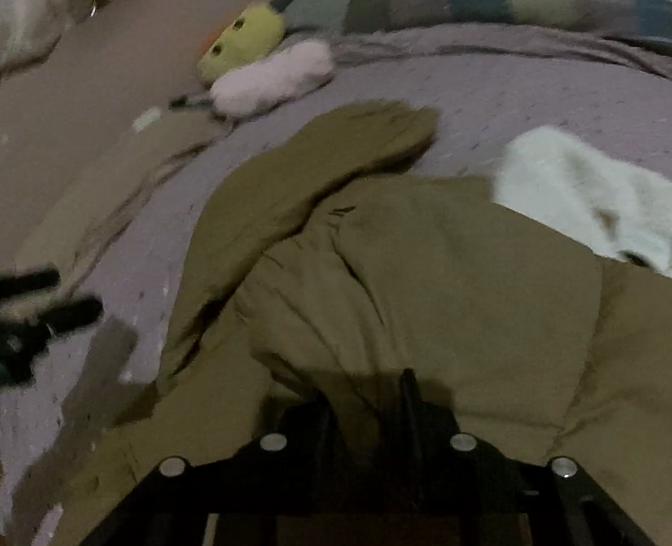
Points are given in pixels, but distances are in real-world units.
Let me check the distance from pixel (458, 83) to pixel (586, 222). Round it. about 45 centimeters
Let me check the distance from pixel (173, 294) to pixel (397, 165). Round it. about 29 centimeters
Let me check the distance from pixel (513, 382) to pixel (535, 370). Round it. about 1 centimeter
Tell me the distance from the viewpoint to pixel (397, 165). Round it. about 36 centimeters
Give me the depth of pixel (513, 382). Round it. about 12 centimeters
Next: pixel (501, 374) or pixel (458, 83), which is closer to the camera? pixel (501, 374)
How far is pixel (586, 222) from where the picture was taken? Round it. about 18 centimeters
